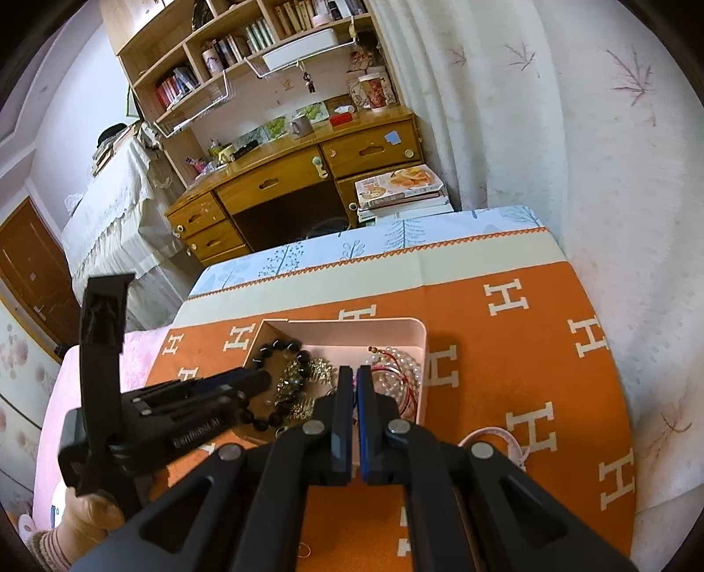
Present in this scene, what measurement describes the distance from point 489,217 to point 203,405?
1.388 ft

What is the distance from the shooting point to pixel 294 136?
1.022 m

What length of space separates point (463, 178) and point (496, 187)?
0.189m

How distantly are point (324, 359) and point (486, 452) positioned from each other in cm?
24.0

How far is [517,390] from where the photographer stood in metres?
0.200

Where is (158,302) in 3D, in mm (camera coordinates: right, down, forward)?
(-1214, -7, 1358)

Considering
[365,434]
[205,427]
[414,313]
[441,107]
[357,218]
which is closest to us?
[365,434]

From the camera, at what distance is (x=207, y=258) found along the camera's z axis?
1.245 m

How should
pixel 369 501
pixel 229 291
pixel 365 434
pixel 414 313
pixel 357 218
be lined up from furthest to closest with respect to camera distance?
pixel 357 218, pixel 229 291, pixel 414 313, pixel 369 501, pixel 365 434

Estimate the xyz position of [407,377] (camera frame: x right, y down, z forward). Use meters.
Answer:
(0.049, 0.067, 0.235)

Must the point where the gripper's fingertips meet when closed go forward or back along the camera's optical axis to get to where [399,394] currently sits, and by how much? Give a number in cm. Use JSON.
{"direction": "forward", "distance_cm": 9.7}

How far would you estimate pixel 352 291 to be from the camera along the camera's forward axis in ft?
1.140

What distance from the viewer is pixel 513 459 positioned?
16.3cm

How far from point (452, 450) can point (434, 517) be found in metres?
0.030

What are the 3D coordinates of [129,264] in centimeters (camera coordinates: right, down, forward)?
(-128.9, -22.2, 113.9)

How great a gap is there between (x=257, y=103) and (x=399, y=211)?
1.119 metres

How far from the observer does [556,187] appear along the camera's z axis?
27.5 cm

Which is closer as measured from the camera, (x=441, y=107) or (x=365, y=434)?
(x=365, y=434)

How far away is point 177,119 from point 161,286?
96.3 cm

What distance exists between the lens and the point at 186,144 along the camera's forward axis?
1.132 m

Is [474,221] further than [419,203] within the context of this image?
No

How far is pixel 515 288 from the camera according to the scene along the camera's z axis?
267 millimetres

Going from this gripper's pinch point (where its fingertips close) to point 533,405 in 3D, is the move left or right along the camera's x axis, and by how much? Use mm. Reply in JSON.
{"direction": "right", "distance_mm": 157}

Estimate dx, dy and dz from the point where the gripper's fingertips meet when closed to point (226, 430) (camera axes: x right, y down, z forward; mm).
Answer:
(-75, 38, 3)

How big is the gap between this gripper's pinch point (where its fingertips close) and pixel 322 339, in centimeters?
16.5

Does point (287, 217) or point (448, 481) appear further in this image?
point (287, 217)

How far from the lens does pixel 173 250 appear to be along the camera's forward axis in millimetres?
1193
